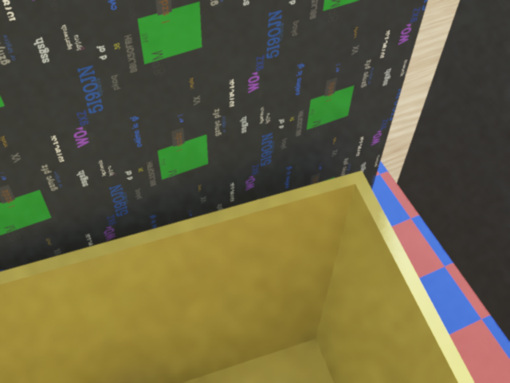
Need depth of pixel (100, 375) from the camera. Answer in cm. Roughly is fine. Approximately 35 cm.
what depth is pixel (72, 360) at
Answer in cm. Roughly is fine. It's roughly 33 cm from the lens.
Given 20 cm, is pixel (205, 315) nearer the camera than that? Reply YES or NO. NO
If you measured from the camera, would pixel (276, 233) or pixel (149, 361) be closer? Should be pixel (276, 233).
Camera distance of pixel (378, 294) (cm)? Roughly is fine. Pixel (378, 294) sits about 29 cm away.
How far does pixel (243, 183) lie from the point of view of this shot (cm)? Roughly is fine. Maybe 30 cm.
